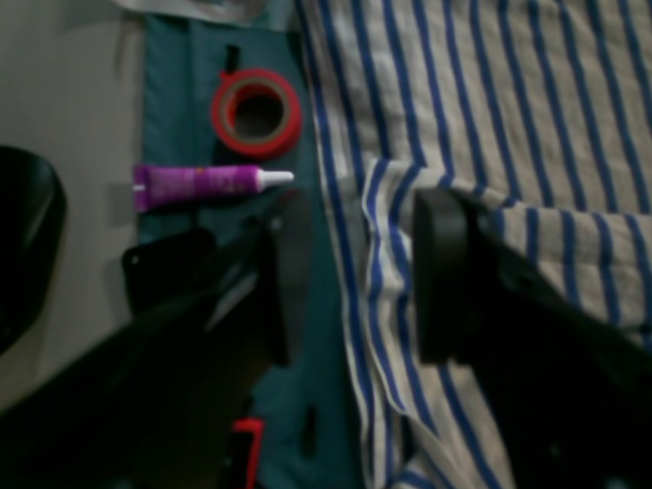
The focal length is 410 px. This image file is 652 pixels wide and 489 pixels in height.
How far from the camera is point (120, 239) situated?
246 mm

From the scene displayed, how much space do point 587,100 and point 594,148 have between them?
0.093 feet

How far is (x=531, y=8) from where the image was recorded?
0.23m

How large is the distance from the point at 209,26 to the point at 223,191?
0.330 feet

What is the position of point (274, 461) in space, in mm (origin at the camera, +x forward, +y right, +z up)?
(225, -27, -118)

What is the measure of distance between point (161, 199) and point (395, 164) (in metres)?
0.13

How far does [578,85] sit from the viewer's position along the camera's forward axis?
0.732ft

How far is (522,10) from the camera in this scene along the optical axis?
0.752ft

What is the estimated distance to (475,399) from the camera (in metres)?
0.21

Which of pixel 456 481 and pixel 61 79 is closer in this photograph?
pixel 456 481

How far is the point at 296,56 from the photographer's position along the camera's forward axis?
0.24 m

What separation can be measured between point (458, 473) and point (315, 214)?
158mm

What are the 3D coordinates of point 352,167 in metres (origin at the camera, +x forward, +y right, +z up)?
(0.231, 0.015, 0.043)

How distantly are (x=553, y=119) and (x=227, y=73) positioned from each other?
187 millimetres

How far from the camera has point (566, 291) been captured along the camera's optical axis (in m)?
0.21

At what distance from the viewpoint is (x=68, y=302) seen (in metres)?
0.25

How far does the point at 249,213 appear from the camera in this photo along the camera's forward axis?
0.24 m

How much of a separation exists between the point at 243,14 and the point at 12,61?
0.448 ft

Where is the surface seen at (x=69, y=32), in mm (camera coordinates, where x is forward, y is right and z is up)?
(259, -147, 122)
